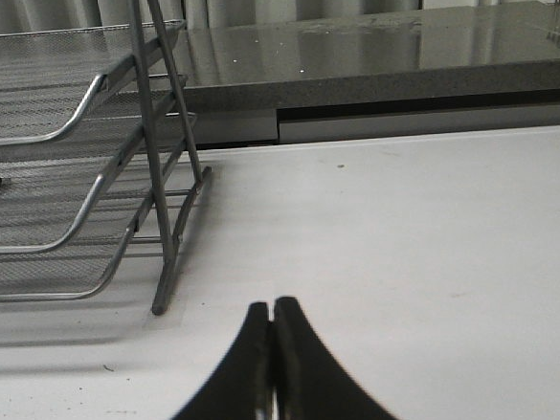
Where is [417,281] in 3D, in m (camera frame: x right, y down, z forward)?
(0.117, 0.061, 0.404)

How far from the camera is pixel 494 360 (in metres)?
0.327

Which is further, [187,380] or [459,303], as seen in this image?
[459,303]

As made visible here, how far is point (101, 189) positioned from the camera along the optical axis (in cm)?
31.8

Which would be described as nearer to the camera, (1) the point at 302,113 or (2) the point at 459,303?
(2) the point at 459,303

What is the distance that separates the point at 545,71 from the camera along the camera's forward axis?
0.640m

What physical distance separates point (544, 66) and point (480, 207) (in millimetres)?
269

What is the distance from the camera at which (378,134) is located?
0.693 metres

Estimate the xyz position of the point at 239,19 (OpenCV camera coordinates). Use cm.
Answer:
(-11.0, -52.2, 129.3)

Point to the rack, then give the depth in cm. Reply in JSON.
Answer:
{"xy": [157, 180], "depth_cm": 41.0}

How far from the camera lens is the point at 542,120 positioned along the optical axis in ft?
2.221

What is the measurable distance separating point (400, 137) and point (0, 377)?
1.830 ft

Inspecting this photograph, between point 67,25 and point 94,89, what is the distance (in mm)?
1151

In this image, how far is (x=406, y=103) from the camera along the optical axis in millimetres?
675

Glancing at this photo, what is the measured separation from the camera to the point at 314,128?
69.2cm

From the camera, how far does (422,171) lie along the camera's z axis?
0.586 metres

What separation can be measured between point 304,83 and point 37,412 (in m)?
0.498

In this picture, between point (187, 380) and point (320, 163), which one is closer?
point (187, 380)
